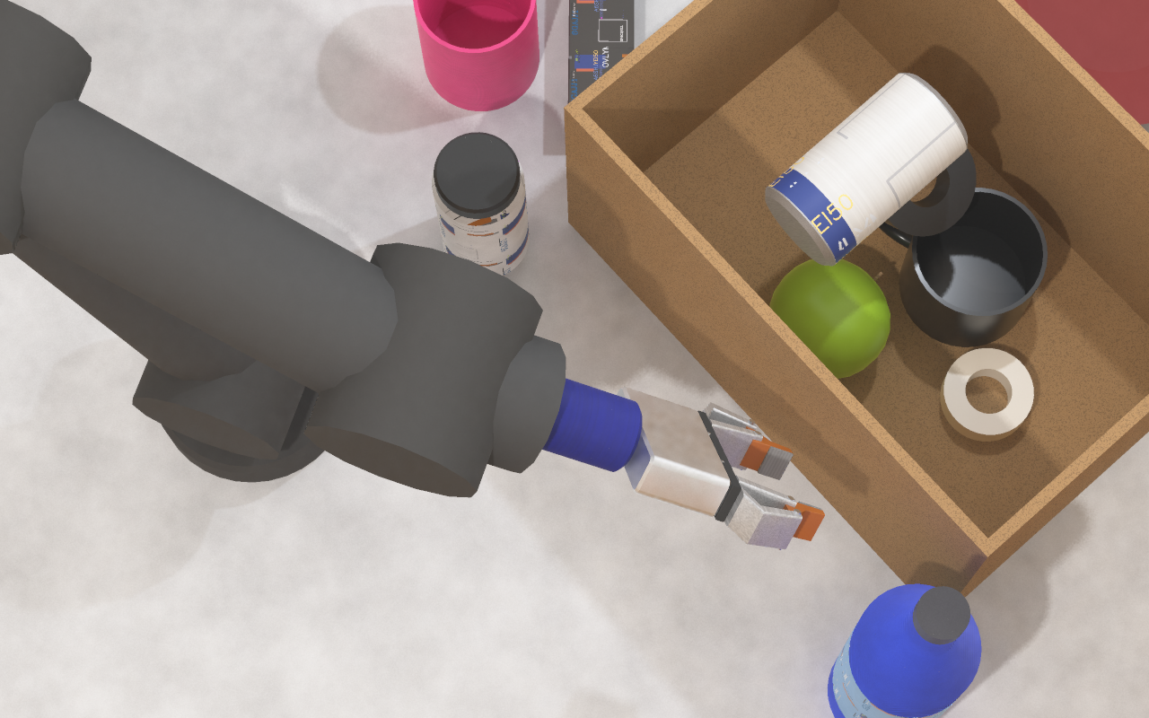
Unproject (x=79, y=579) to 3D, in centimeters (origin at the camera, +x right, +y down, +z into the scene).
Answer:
(-33.7, 15.0, 169.6)

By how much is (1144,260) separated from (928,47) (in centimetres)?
20.8

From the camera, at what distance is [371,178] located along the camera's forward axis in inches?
69.79

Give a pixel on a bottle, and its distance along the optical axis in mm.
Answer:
(907, 655), 1442 mm

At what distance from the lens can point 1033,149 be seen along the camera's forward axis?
5.526ft

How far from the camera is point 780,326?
151.0 cm

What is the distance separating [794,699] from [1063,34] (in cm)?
52.1

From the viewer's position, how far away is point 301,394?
1.63 m

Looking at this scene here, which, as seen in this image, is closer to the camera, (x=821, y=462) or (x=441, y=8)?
(x=821, y=462)

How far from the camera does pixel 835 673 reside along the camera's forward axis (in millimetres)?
1614

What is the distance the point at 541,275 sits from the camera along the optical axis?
1752 millimetres

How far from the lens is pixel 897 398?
5.648 ft

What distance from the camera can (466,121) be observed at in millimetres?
1784

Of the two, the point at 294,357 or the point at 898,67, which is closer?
the point at 294,357

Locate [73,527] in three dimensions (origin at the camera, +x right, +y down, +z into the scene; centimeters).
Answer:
(-34.4, 11.5, 170.6)

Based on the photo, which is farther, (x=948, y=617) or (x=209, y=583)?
(x=209, y=583)

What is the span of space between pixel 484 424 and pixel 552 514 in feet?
1.12

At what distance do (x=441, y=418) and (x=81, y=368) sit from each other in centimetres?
47.2
